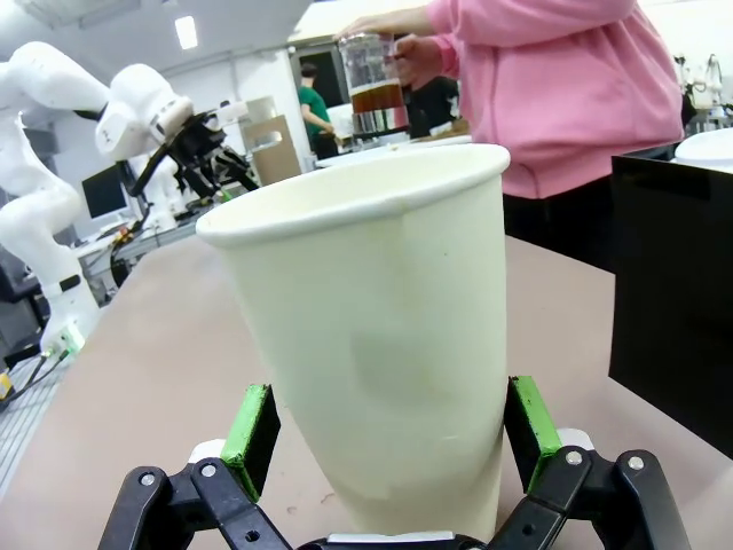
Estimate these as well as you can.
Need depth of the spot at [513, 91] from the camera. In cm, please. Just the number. 48.7
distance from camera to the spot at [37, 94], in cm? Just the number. 58.9
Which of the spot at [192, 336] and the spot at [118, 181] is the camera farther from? spot at [118, 181]
